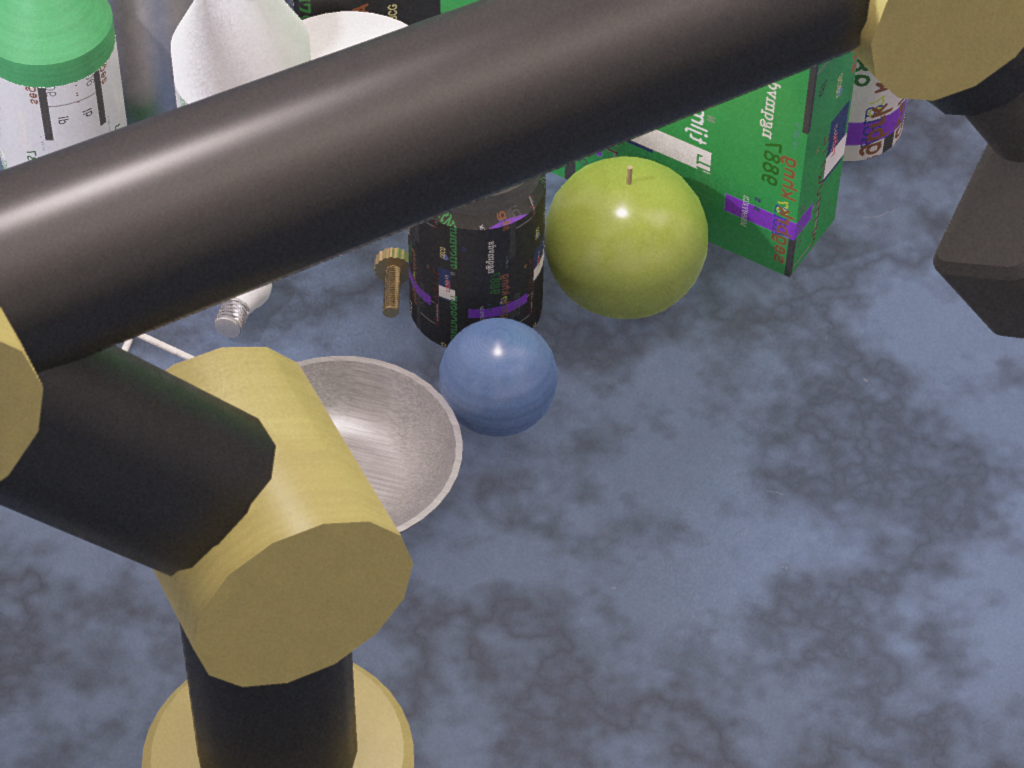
Given the ball @ [498, 377] and point [932, 116], return the one farther from the camera. Reply in plain English.
Farther: point [932, 116]
Given point [189, 743] and the bolt @ [393, 276], return the one farther from the camera. Reply in plain English.
Farther: the bolt @ [393, 276]
Given point [347, 124] and point [529, 675], return the one farther from the camera. Reply in plain English.
Farther: point [529, 675]
Given point [815, 309] and point [180, 690], return the one farther from the camera. Reply in plain English.
Farther: point [815, 309]
